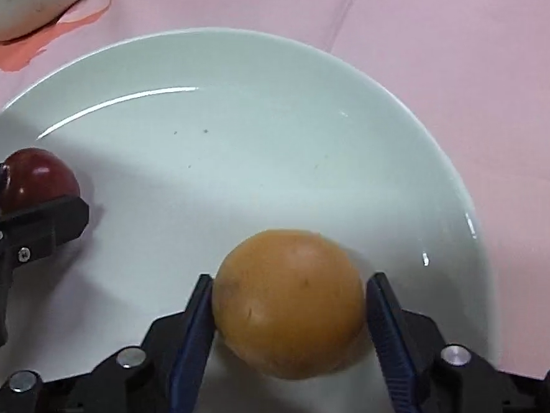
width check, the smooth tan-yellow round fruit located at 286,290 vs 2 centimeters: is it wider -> Yes
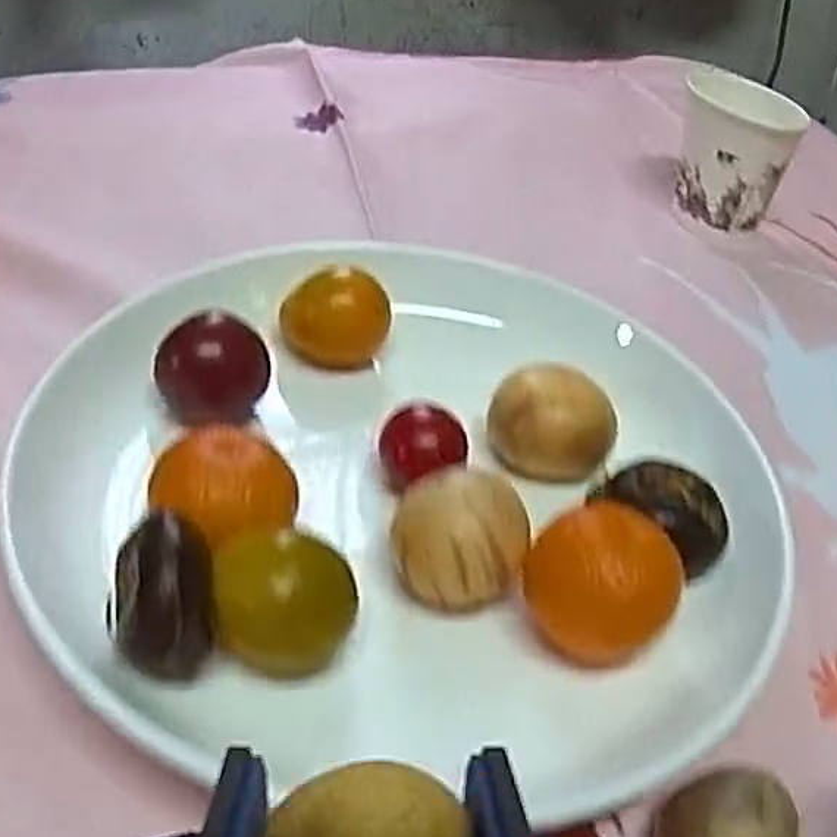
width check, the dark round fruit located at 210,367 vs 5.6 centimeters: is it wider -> No
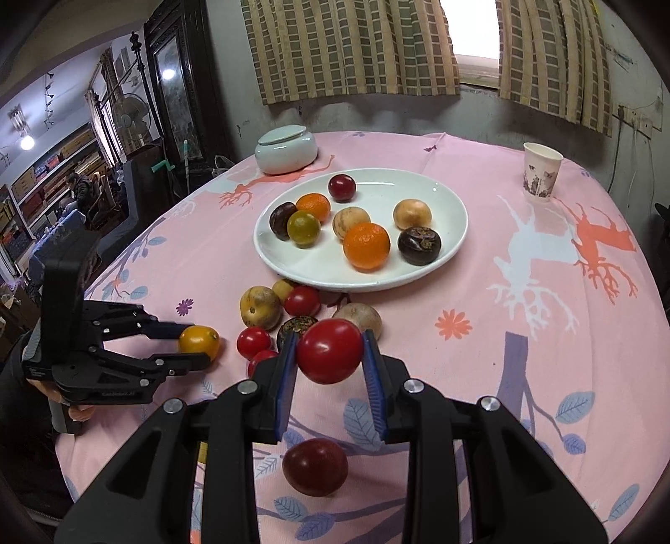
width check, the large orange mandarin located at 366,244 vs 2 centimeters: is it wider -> Yes
